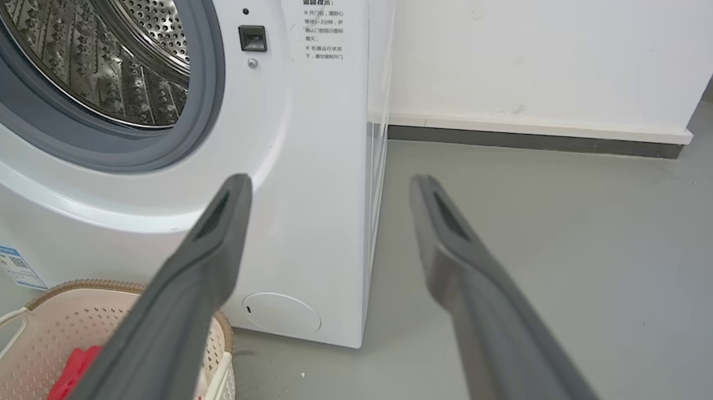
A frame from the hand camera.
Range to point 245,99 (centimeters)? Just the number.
36.1
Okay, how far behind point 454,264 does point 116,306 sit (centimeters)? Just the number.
45.8
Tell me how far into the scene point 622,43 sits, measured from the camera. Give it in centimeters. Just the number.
81.5
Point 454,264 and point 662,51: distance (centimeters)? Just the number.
98.6
